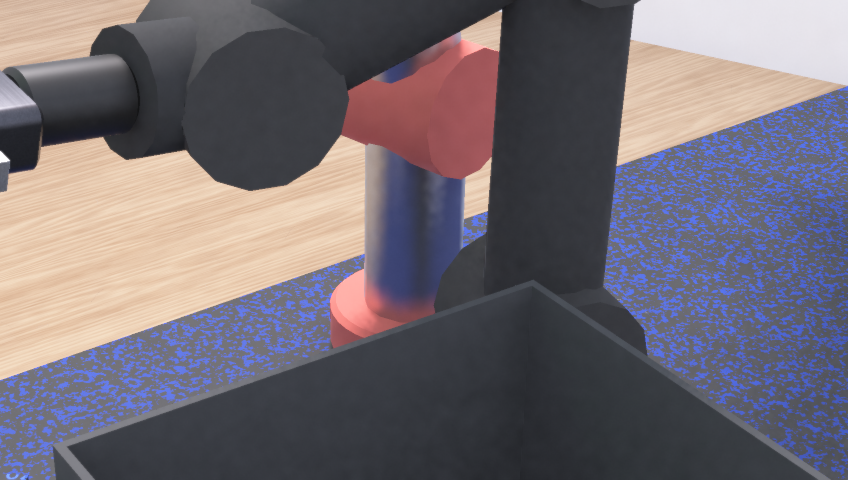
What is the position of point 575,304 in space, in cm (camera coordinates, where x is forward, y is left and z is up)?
(89.8, -8.2, -3.5)

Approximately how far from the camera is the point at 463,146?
108.2cm

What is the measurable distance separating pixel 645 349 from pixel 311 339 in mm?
335

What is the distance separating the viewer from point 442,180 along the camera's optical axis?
1104mm

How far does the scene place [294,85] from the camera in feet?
2.740

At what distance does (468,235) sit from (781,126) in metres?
0.375

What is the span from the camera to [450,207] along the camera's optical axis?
1120 millimetres

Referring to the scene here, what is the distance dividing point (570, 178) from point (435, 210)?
0.249 m

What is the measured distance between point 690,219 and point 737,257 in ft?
0.229

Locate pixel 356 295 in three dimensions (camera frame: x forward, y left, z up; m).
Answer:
(1.183, 0.048, -0.040)

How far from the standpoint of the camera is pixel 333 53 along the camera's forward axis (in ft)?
2.736

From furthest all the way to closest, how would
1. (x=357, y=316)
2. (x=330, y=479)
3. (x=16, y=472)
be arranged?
(x=357, y=316), (x=16, y=472), (x=330, y=479)

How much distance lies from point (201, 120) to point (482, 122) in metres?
0.306

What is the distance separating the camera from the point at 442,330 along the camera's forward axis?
805 millimetres

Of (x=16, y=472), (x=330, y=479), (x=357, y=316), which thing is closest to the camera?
(x=330, y=479)

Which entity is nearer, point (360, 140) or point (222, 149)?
point (222, 149)

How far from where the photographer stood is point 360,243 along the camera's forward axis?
2723 mm

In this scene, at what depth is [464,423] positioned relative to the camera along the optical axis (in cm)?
84.2

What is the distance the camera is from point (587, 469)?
83.1 cm

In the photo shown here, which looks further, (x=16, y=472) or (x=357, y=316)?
(x=357, y=316)

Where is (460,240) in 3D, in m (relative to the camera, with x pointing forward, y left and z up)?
(1.149, -0.025, 0.000)

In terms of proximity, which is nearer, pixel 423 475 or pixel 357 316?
pixel 423 475

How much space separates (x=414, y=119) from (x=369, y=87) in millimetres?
42
